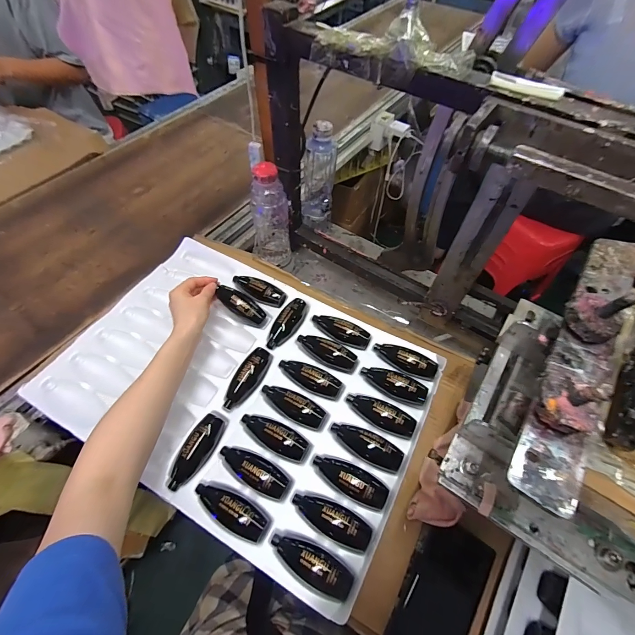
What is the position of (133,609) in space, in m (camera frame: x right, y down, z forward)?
(-0.592, 0.942, 1.042)

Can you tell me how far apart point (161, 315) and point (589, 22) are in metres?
1.206

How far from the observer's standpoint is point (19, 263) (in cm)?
72.7

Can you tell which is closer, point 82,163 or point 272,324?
point 272,324

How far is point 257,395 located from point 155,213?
0.566 metres

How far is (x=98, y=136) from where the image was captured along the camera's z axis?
0.975m

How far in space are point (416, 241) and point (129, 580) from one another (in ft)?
4.549

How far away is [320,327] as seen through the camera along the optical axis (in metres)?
0.565

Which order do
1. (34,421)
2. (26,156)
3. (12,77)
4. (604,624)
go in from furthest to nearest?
(12,77) → (26,156) → (34,421) → (604,624)

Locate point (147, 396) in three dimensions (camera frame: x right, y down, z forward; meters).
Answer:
(-0.205, 0.096, 0.399)

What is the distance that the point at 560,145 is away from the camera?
1.007ft

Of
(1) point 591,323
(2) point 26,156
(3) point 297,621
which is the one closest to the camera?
(1) point 591,323

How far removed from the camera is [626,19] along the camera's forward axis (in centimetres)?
75.6

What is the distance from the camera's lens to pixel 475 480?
0.245m

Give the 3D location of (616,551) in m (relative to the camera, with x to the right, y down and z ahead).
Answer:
(0.206, 0.161, 0.220)

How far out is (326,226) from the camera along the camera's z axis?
0.687 metres

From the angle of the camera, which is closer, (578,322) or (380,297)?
(578,322)

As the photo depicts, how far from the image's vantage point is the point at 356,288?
64.7cm

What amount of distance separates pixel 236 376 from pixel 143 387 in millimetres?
131

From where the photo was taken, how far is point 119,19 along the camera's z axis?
0.378 m

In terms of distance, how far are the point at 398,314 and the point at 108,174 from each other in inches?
34.99

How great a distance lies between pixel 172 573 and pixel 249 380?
105.2cm

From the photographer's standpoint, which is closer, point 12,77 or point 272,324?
point 272,324
